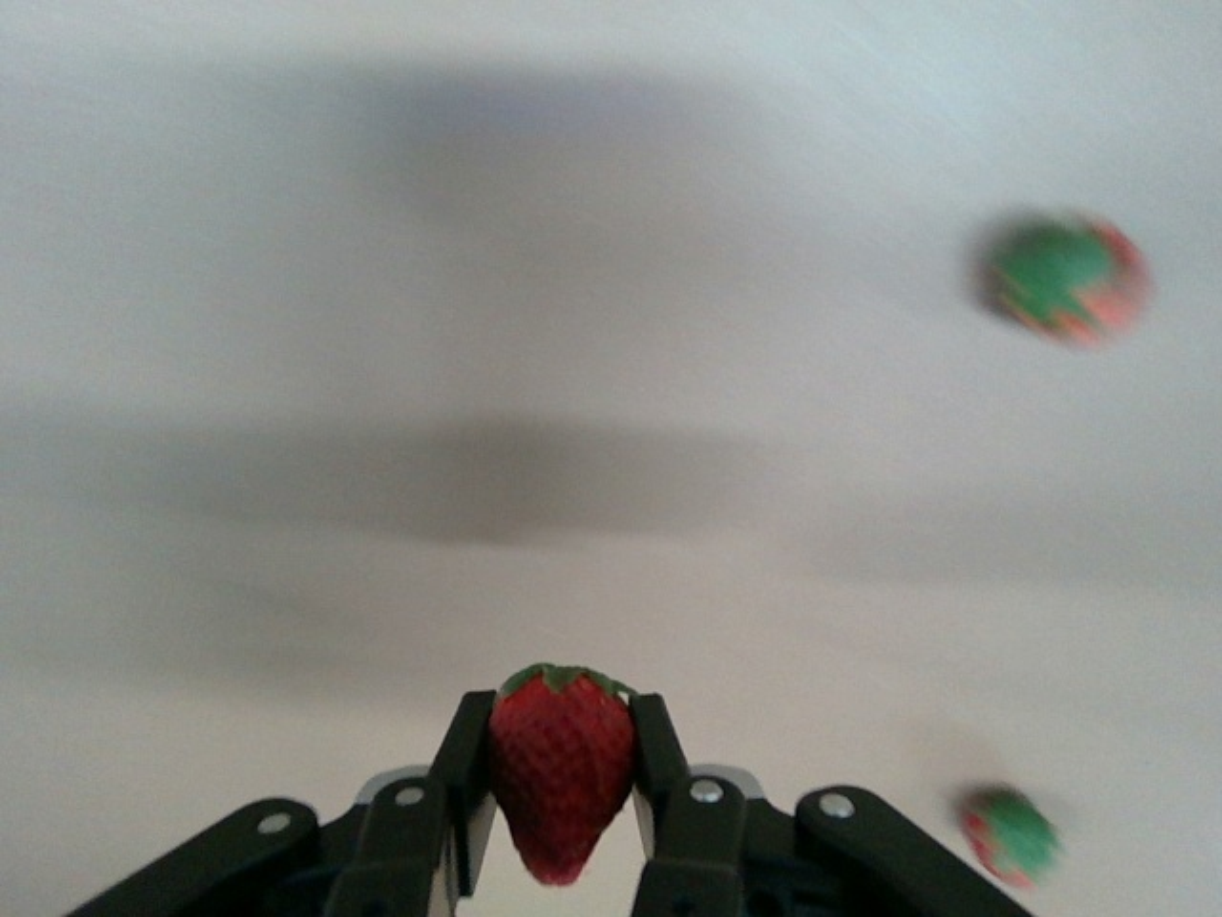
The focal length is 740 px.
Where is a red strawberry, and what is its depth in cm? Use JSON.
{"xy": [562, 734], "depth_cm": 13.5}
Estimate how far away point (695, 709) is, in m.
0.292
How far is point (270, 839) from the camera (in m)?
0.104
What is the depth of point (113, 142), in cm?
21.2
